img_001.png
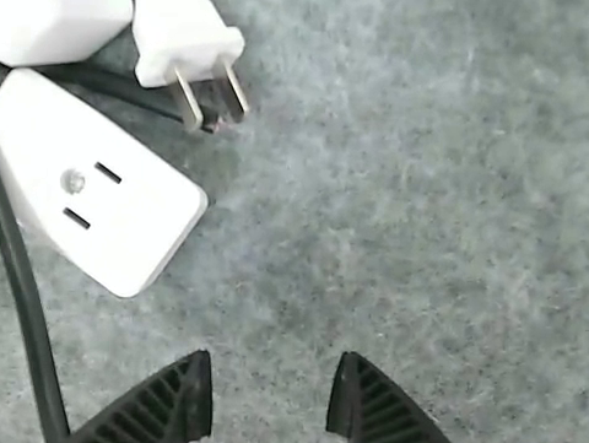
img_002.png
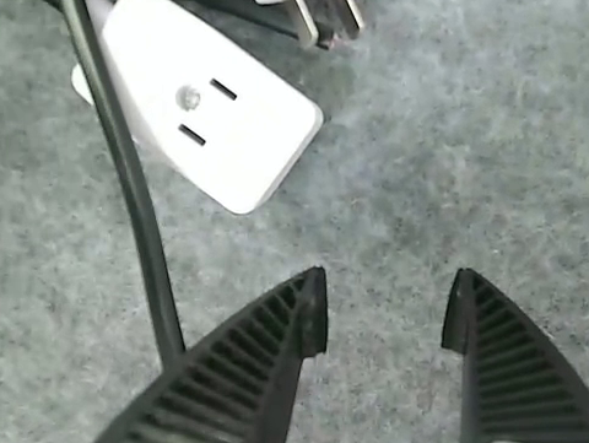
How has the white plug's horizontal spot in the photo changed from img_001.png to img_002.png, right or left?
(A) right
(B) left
(A) right
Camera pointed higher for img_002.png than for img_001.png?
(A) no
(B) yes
(A) no
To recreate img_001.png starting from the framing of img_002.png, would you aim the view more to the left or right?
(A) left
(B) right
(B) right
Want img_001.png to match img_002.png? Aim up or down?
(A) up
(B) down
(B) down
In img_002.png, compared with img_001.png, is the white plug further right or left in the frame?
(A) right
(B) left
(A) right
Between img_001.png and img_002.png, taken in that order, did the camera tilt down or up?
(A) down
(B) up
(A) down
